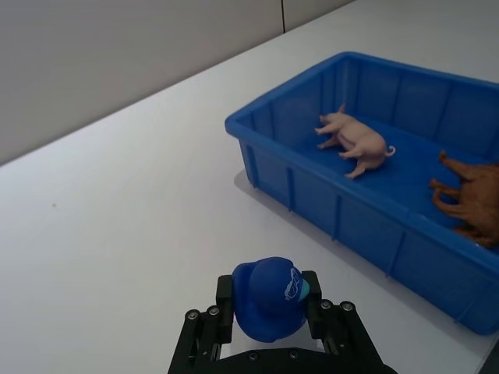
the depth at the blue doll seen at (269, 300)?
15.1 centimetres.
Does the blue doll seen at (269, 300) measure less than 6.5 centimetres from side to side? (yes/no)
yes
